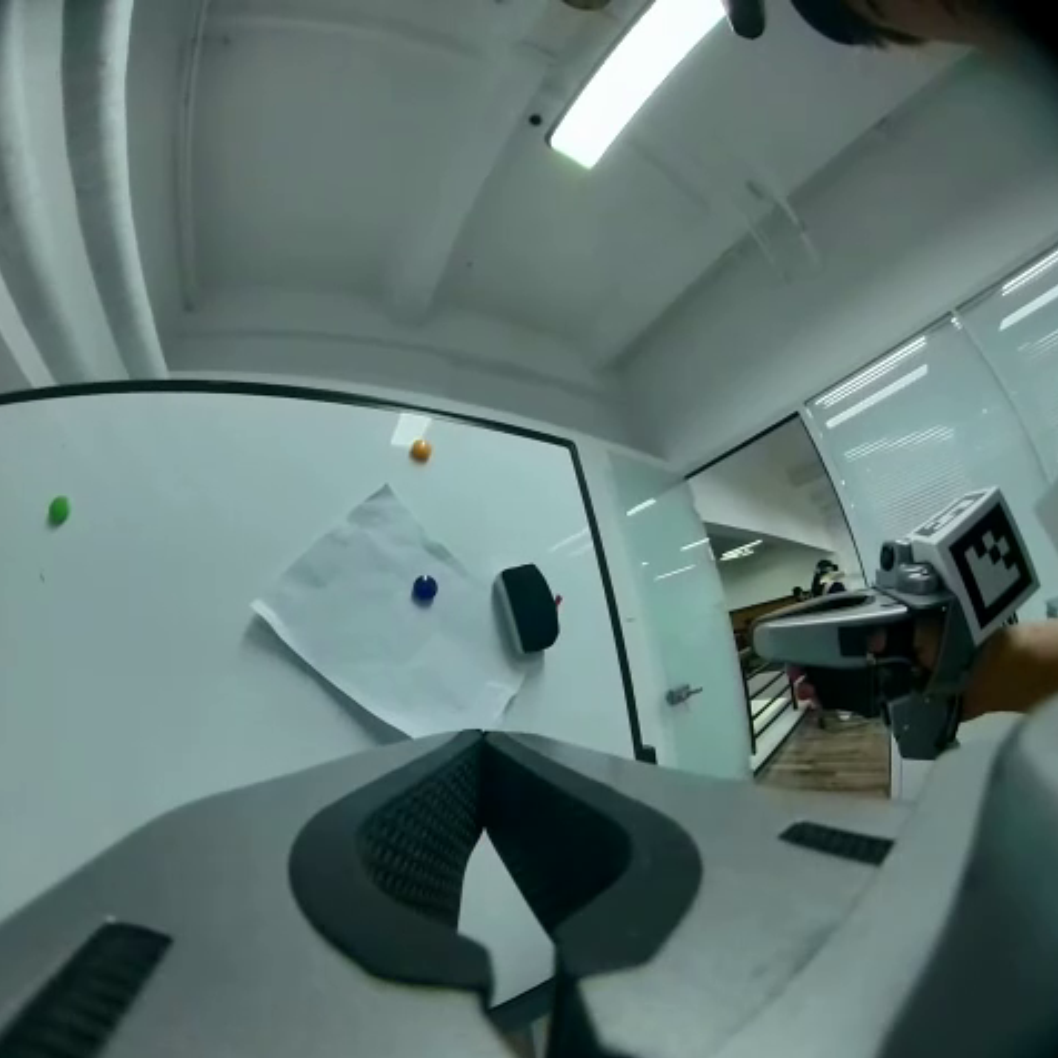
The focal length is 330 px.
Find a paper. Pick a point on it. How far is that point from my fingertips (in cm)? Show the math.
Where the fingertips would meet: at (508, 723), depth: about 11.0 cm
Paper: at (363, 623), depth: about 35.9 cm
Forward = object depth - fingertip depth = 35.9 - 11.0 = 24.9 cm
Right of the fingertips: about -14.5 cm
Down from the fingertips: about 0.6 cm
Straight-line distance = sqrt(forward^2 + right^2 + down^2) = sqrt(24.9^2 + (-14.5)^2 + 0.6^2) = 28.8 cm
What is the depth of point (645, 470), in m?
2.06
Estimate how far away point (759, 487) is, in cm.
255.8
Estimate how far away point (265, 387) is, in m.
0.37
